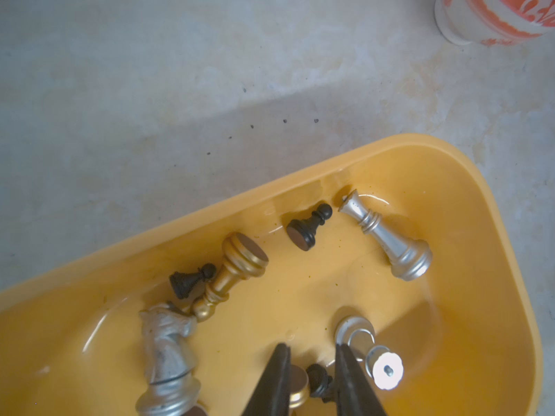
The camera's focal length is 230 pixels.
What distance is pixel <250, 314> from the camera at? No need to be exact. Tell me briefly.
Pixel <250, 314> lies at roughly 6 inches from the camera.

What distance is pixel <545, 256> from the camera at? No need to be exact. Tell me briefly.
Pixel <545, 256> lies at roughly 7 inches from the camera.

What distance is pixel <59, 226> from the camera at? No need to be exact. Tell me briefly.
Pixel <59, 226> lies at roughly 6 inches from the camera.

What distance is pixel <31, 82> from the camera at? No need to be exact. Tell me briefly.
Pixel <31, 82> lies at roughly 6 inches from the camera.

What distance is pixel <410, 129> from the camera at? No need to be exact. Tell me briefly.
Pixel <410, 129> lies at roughly 7 inches from the camera.

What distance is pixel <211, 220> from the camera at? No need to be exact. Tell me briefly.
Pixel <211, 220> lies at roughly 4 inches from the camera.

